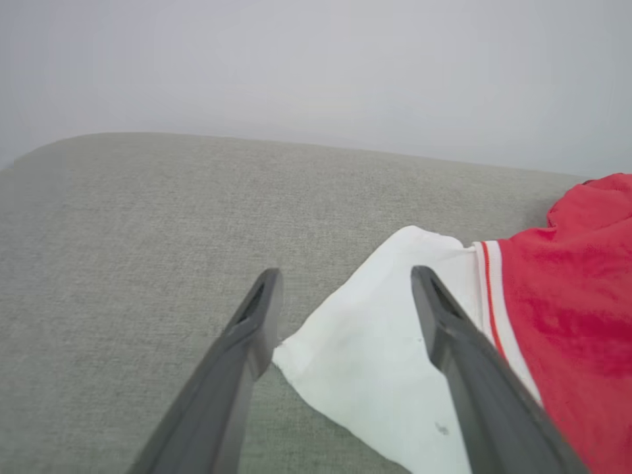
A string stretched from point (392, 29) to point (45, 332) would measure 45.0 centimeters.
In this image, the depth of point (293, 273) is roughly 21.6 centimeters.
From the lens, point (609, 122) is about 46.2 centimeters away.
Measured from the camera, the farther of point (417, 183) and point (540, 258) is point (417, 183).
Of point (392, 29) and point (45, 332), the one in front from the camera's view is point (45, 332).
The distance between the lens and point (424, 432) is 15.1 centimeters.
